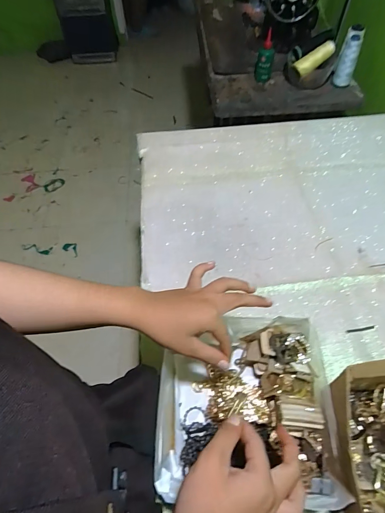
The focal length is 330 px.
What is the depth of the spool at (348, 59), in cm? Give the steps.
Edge pixels: (358, 24), (339, 87)
Physical size ≈ 16.5 cm
Apparent size = √((358 - 339)² + (87 - 24)²) = 66 px
Depth = focal length × physical size / apparent size = 330 × 16.5 / 66 = 82.5 cm
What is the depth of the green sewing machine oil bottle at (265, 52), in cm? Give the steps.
Edge pixels: (270, 27), (260, 83)
Physical size ≈ 14.5 cm
Apparent size = √((270 - 260)² + (83 - 27)²) = 57 px
Depth = focal length × physical size / apparent size = 330 × 14.5 / 57 = 83.9 cm
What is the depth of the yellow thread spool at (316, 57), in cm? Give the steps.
Edge pixels: (296, 71), (335, 44)
Physical size ≈ 11.8 cm
Apparent size = √((335 - 296)² + (71 - 44)²) = 47 px
Depth = focal length × physical size / apparent size = 330 × 11.8 / 47 = 82.9 cm
